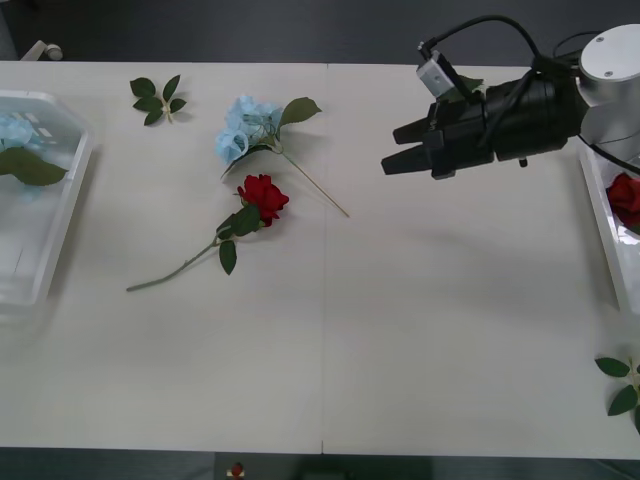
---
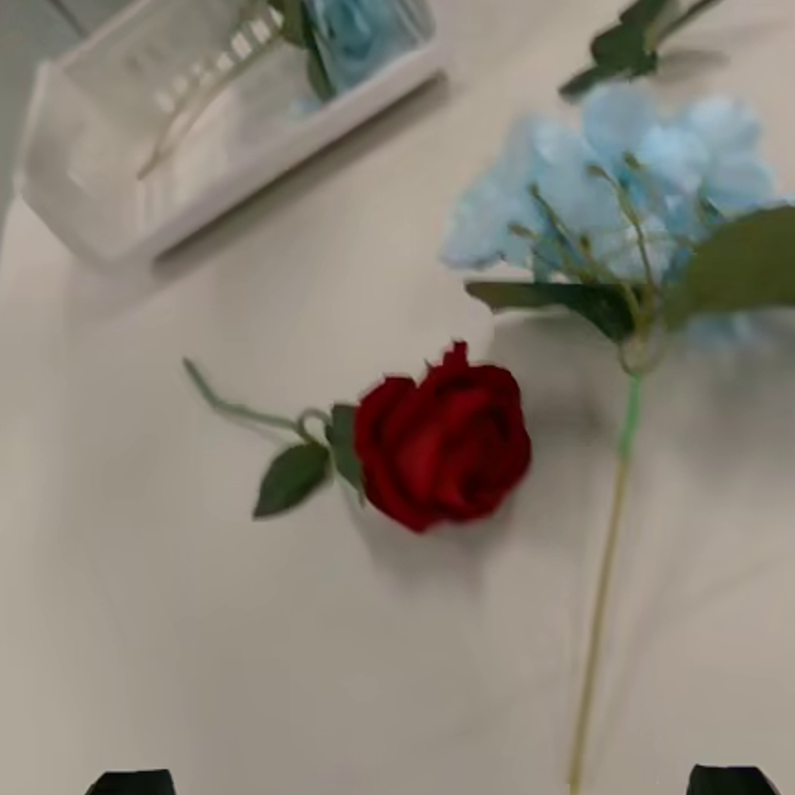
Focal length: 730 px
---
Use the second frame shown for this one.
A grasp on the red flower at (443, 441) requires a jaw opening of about 7.7 cm.
